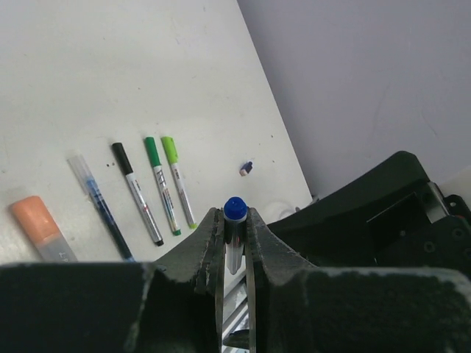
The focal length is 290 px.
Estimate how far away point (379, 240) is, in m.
0.176
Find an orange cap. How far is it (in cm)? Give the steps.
Location: (30, 211)
Endpoints: (23, 199), (47, 240)
Span in the image = √((47 − 23)² + (240 − 199)²) = 48 px
Actual span ≈ 4.3 cm
Distance from the camera = focal length × actual span / span in the image = 290 × 4.3 / 48 = 26.0 cm
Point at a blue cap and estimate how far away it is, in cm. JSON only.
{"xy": [234, 207], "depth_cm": 11.9}
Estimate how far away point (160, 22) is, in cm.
48.6
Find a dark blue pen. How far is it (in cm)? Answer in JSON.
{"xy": [79, 165], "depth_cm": 31.7}
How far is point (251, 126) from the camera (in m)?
0.624
